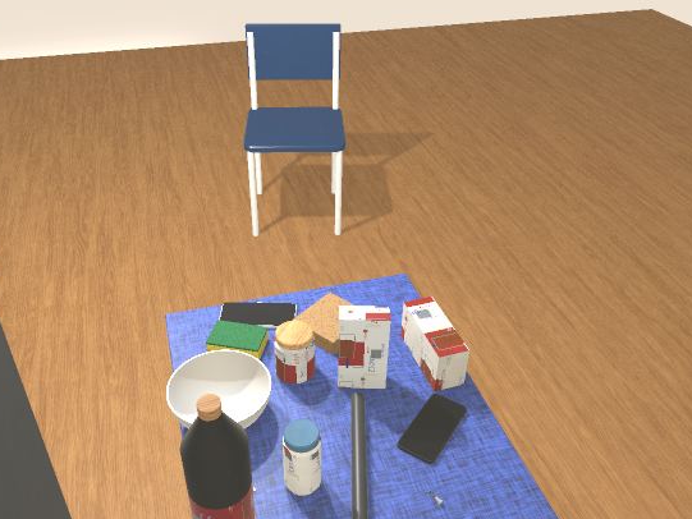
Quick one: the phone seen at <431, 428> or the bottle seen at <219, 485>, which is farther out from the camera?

the phone

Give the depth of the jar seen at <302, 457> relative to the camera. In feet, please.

3.4 ft

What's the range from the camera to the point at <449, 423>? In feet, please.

4.0 ft

